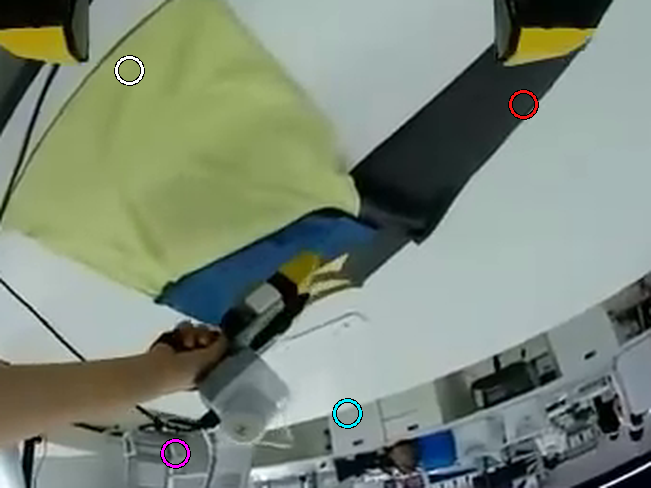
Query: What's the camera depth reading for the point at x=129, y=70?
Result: About 27.3 cm
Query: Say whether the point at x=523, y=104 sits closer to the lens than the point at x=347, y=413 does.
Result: Yes
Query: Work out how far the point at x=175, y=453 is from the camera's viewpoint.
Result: About 332.8 cm
